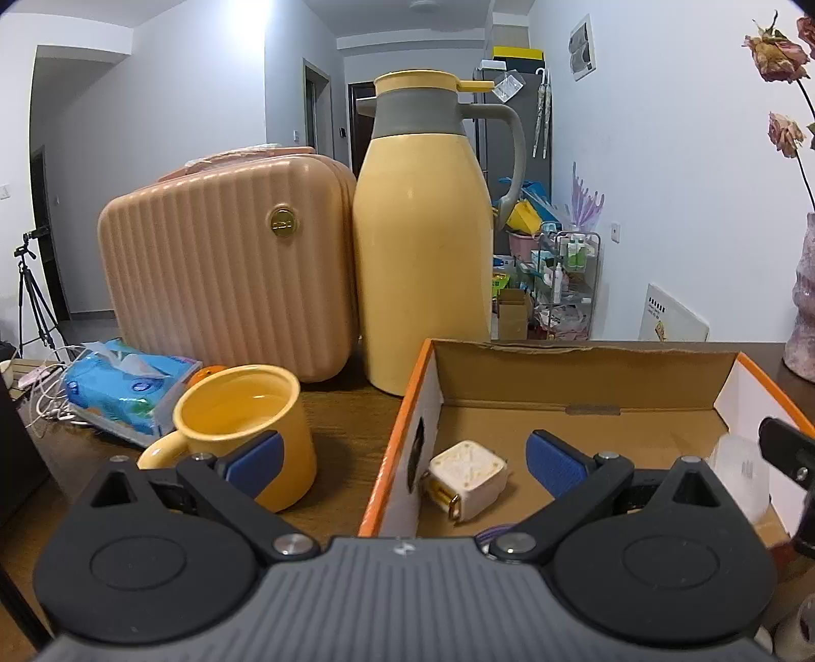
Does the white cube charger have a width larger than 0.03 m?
yes

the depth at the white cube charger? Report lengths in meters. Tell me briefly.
0.227 m from the camera.

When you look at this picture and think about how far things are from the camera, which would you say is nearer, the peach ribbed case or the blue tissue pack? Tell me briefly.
Closer: the blue tissue pack

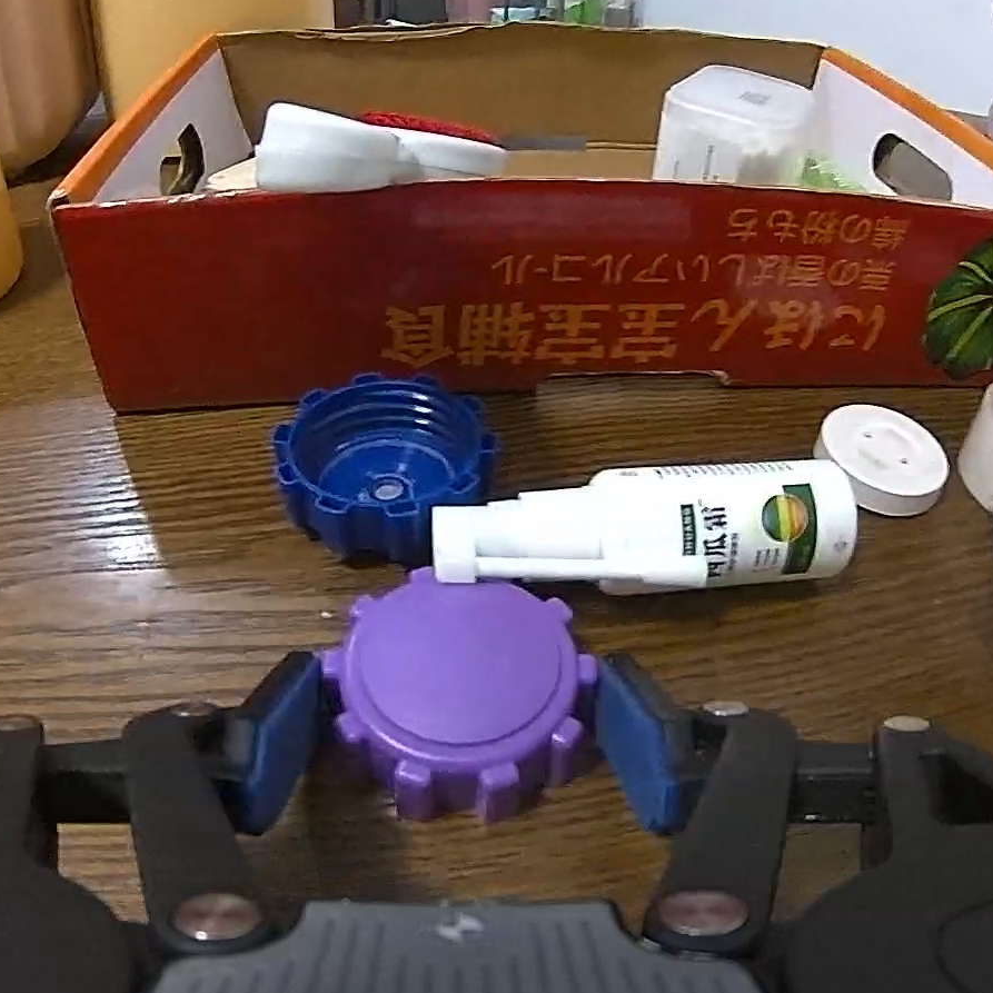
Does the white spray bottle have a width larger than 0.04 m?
no

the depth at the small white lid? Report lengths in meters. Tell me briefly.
0.215 m from the camera.

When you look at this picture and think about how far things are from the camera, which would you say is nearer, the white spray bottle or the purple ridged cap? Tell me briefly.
Closer: the purple ridged cap

